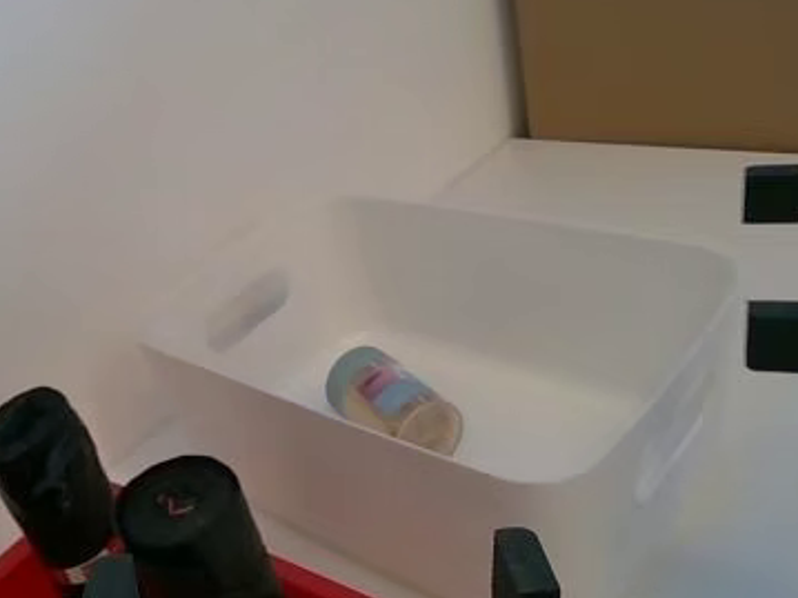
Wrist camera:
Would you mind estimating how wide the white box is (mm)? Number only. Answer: 289
